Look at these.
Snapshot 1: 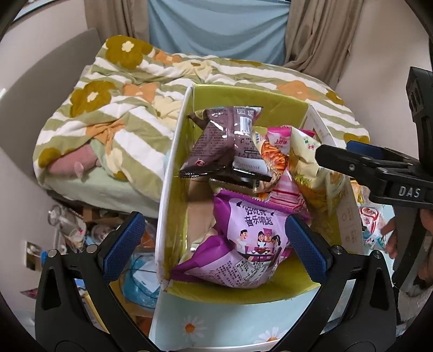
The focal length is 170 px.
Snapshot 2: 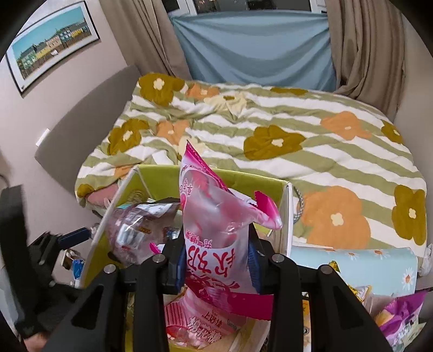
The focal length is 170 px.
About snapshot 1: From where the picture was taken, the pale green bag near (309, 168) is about 8 inches away.
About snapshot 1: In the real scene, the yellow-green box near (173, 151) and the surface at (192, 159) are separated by 1 inch, point to point.
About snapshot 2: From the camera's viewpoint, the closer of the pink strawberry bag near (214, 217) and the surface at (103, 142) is the pink strawberry bag near (214, 217).
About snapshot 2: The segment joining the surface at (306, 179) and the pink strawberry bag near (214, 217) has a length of 21 inches.
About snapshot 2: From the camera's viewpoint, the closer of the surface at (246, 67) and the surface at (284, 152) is the surface at (284, 152).
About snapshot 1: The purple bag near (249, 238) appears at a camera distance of 5 inches.
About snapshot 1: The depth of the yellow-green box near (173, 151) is 7 inches.
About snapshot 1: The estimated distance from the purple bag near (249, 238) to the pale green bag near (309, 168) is 5 inches.
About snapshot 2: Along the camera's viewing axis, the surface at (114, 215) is 7 inches out.
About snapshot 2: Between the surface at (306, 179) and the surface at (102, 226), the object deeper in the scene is the surface at (306, 179).
